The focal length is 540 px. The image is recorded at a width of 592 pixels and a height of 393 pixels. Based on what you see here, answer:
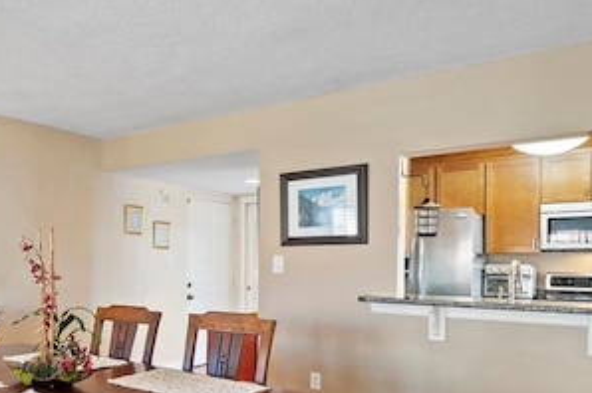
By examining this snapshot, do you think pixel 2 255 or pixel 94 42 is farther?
pixel 2 255

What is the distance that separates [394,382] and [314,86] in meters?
1.89

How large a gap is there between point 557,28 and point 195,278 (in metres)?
4.03

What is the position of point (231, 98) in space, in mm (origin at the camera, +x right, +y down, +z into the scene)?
(-469, -656, 3805)

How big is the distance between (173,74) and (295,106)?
98 centimetres

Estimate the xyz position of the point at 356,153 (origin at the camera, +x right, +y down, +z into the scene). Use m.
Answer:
(0.34, -0.25, 3.70)

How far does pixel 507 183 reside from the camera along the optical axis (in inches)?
196

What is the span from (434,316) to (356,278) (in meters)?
0.51

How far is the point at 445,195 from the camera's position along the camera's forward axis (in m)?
5.17

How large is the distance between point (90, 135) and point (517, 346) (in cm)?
358

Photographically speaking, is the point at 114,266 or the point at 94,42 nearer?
the point at 94,42

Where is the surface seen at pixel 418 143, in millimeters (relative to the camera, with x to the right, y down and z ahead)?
(667, -285, 3541)

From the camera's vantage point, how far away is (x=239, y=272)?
6.57 metres

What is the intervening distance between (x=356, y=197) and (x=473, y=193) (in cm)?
177

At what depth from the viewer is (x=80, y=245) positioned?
4481 mm

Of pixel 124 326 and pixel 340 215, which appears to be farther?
pixel 340 215

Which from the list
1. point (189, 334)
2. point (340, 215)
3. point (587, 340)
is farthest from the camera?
point (340, 215)

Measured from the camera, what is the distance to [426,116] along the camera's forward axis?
11.6 ft

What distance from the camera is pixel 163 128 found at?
14.7 feet

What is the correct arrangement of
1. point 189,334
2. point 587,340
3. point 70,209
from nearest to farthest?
point 189,334
point 587,340
point 70,209

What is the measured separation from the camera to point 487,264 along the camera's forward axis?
5113 mm

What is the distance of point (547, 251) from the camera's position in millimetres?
4828

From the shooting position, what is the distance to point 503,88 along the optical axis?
3368 millimetres
